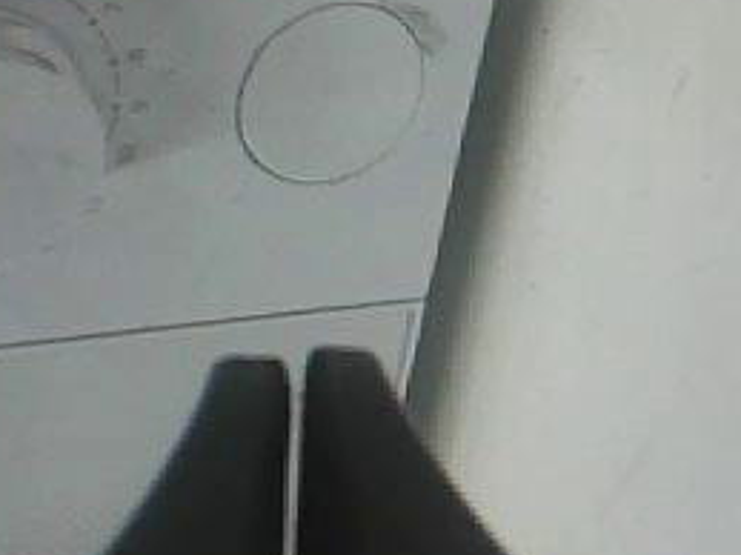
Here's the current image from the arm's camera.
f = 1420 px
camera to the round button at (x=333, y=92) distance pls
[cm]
about 24.8 centimeters
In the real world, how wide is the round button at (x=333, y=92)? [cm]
about 3.5 centimeters
